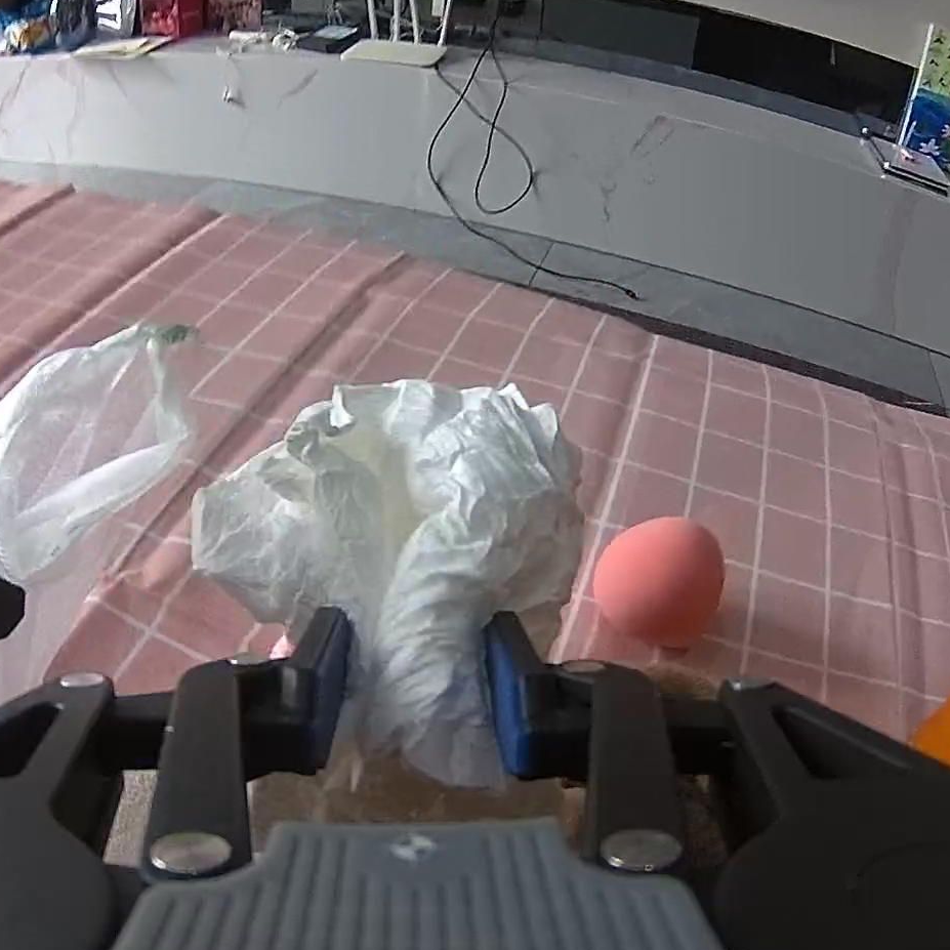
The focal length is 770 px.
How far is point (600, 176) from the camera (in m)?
1.351
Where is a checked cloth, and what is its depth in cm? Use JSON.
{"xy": [841, 456], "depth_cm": 39.1}
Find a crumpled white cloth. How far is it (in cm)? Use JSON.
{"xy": [411, 497], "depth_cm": 15.2}
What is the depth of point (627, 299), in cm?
135.3
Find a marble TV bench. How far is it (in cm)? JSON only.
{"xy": [534, 138], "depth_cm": 135.4}
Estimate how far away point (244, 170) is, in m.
1.647
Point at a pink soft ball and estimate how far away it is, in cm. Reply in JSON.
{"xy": [659, 579], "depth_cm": 27.7}
